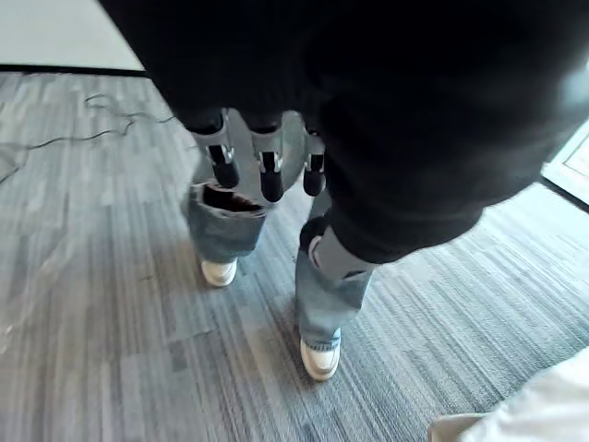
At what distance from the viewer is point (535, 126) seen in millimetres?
50

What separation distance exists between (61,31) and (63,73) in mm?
205

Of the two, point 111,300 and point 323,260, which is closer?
point 323,260

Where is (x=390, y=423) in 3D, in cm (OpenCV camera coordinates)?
(21.1, 44.1, 59.0)

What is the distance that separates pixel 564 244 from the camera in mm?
1328

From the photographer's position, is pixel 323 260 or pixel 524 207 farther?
pixel 524 207

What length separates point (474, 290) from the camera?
0.949 metres

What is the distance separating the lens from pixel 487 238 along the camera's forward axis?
1.222 metres

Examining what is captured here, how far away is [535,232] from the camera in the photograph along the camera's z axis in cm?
135.9

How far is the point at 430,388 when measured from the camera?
0.660m

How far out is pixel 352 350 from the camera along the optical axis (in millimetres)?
698

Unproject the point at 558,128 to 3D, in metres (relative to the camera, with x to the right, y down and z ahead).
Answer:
(0.050, -0.017, 0.052)

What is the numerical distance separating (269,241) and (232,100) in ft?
2.870

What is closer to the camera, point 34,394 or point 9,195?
point 34,394

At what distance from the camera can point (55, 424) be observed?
1.635ft

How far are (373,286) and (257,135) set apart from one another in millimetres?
823

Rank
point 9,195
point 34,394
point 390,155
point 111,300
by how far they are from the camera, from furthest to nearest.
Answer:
point 9,195, point 111,300, point 34,394, point 390,155

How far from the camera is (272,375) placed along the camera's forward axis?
0.621 m

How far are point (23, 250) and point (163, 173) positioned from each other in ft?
1.612

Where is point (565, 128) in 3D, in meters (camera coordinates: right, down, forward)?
(0.052, -0.018, 0.052)

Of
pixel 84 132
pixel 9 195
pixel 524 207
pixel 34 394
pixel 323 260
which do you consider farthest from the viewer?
pixel 524 207

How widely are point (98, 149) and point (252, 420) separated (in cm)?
113.4

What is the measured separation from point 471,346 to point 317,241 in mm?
724
